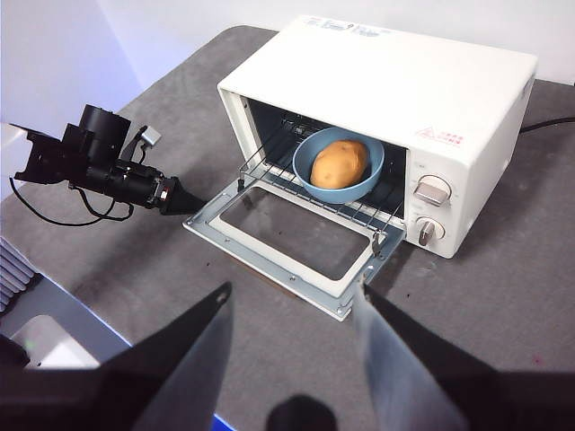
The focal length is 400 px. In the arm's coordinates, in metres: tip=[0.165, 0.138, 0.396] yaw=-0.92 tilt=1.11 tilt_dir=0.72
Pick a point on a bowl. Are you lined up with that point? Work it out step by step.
Bowl: at (307, 161)
Spot straight below the gripper: below the image
Offset right in the image ≈ -0.014 m
Offset up in the image ≈ 0.358 m
Image right, in the arm's axes = (cos(yaw), sin(yaw)) = (cos(-0.92), sin(-0.92)) = (0.606, -0.796)
Image up, in the arm's axes = (-sin(yaw), cos(yaw)) = (0.796, 0.606)
Move = offset right · image right + offset up · image up = -0.014 · (0.606, -0.796) + 0.358 · (0.796, 0.606) = (0.276, 0.228) m
New position = tip + move = (0.165, 0.138) + (0.276, 0.228) = (0.441, 0.366) m
Distance to move = √(0.276² + 0.228²) = 0.358 m
Lined up (within 0.02 m)? 0.358 ≥ 0.02, so no
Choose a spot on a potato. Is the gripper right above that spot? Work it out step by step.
Potato: at (340, 163)
Spot straight below the gripper: below the image
Offset right in the image ≈ 0.029 m
Offset up in the image ≈ 0.321 m
Image right, in the arm's axes = (cos(yaw), sin(yaw)) = (cos(-0.92), sin(-0.92)) = (0.606, -0.796)
Image up, in the arm's axes = (-sin(yaw), cos(yaw)) = (0.796, 0.606)
Move = offset right · image right + offset up · image up = 0.029 · (0.606, -0.796) + 0.321 · (0.796, 0.606) = (0.273, 0.171) m
New position = tip + move = (0.165, 0.138) + (0.273, 0.171) = (0.438, 0.309) m
Distance to move = √(0.273² + 0.171²) = 0.322 m
Lined up (within 0.02 m)? 0.322 ≥ 0.02, so no
